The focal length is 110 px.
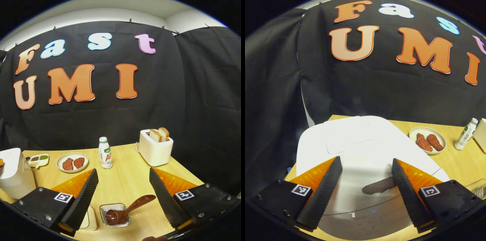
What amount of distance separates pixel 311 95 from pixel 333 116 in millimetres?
279

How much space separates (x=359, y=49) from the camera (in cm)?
47.7

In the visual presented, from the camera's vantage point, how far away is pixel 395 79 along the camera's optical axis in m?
0.547

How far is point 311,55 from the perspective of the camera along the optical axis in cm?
53.5

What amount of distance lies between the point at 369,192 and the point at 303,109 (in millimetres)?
849

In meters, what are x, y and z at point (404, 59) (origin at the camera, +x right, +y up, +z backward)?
(0.209, 0.377, -0.469)

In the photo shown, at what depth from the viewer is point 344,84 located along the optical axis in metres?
0.627

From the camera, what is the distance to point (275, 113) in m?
0.505

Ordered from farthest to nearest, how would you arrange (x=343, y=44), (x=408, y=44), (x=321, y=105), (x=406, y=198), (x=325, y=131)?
(x=321, y=105) → (x=343, y=44) → (x=408, y=44) → (x=325, y=131) → (x=406, y=198)

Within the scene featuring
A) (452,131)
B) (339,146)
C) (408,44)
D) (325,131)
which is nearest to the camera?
(339,146)

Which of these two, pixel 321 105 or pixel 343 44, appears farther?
pixel 321 105

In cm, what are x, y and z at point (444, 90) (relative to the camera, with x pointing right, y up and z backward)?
(49.6, 21.5, -51.3)

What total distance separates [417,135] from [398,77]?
364 millimetres

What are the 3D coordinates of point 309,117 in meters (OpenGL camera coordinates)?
(-0.479, 0.025, -0.833)

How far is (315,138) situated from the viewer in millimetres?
207

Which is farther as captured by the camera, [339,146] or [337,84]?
[337,84]

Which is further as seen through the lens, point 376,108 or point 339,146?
point 376,108

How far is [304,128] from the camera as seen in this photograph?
805 mm

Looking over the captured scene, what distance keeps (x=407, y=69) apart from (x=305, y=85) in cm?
70.7

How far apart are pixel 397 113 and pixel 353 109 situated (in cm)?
29.0

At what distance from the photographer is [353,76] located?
0.581m

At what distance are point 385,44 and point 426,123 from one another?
0.604m

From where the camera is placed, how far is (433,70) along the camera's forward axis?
46.6 centimetres
